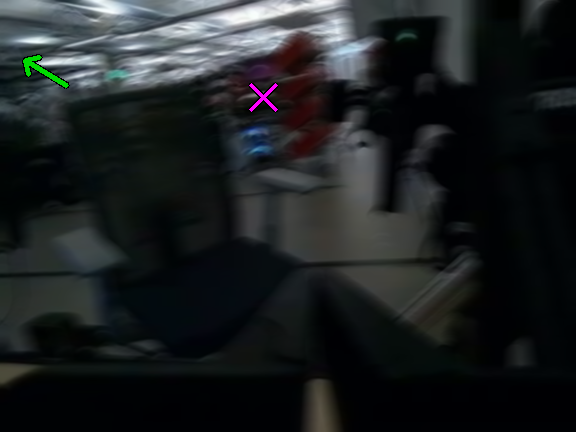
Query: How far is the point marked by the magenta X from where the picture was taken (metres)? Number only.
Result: 4.11
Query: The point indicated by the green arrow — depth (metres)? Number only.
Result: 4.24
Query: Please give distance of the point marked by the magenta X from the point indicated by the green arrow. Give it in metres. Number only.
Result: 2.71
